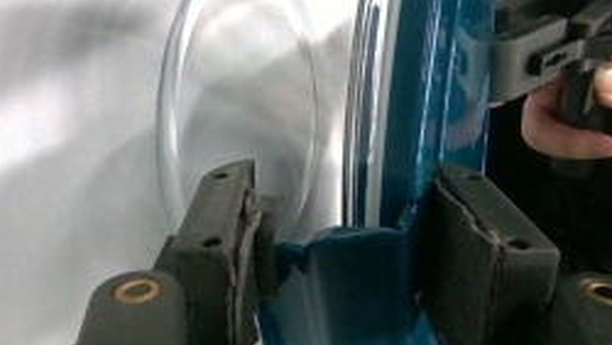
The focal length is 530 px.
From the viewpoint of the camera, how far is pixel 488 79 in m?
0.199

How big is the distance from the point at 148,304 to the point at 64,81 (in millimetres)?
118

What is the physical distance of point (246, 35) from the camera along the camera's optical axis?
0.236 meters

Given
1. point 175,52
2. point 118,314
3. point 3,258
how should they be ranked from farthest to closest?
point 175,52 > point 3,258 > point 118,314

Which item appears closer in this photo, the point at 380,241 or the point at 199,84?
the point at 380,241

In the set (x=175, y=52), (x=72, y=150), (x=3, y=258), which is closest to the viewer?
(x=3, y=258)

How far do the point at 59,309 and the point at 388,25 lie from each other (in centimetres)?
10.7

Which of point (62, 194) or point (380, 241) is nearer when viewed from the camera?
point (380, 241)

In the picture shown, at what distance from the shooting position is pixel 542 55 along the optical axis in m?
0.200

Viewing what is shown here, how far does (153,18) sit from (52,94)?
0.059m

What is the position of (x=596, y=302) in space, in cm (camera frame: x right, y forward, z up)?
(3.7, 6.7, -1.6)

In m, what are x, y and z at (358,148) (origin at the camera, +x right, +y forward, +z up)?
(0.010, 0.101, 0.005)

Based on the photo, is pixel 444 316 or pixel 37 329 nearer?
pixel 444 316

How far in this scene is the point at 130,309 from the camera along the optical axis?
0.213ft

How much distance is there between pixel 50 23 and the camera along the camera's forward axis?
6.50 inches

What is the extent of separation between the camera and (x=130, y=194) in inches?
6.49

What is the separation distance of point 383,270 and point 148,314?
44 millimetres

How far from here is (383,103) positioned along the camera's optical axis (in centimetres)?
9.8

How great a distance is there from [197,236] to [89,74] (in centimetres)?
11.2

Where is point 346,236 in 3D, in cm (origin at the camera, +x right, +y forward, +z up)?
(0.7, 9.2, -1.1)

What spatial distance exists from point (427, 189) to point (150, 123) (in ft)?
0.371

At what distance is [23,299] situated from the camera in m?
0.129

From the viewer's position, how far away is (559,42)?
208 millimetres
